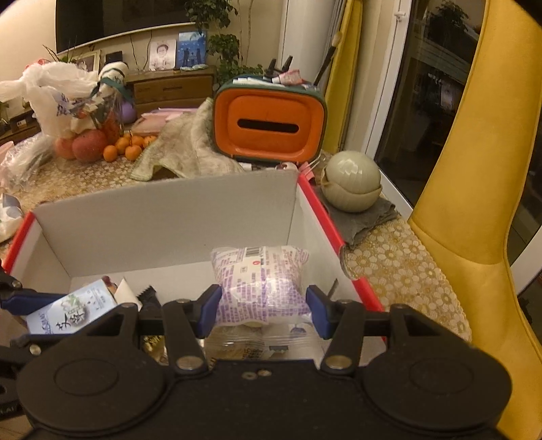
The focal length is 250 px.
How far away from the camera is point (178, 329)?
0.071 meters

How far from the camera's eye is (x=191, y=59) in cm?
142.1

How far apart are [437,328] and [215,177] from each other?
0.195 meters

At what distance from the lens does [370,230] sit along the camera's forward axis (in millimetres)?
342

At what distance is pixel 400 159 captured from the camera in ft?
5.268

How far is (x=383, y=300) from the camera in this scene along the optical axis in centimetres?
26.1

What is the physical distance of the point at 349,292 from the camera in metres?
0.160

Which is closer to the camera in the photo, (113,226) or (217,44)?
(113,226)

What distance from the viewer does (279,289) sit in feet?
0.414

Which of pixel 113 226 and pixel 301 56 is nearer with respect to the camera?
pixel 113 226

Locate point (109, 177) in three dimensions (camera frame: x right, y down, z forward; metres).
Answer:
(-0.295, -0.101, 0.399)

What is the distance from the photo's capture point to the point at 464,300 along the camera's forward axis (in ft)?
0.922

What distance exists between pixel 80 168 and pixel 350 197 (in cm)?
52.5

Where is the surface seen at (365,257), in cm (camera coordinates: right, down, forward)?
(12.8, 3.3, 30.8)

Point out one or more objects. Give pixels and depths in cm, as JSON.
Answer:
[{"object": "crumpled cloth", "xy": [183, 149], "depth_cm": 43.7}, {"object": "yellow chair", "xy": [474, 203], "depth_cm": 26.8}]

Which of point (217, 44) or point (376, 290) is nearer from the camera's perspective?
point (376, 290)

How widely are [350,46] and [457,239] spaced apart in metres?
1.255

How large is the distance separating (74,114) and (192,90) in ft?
3.759
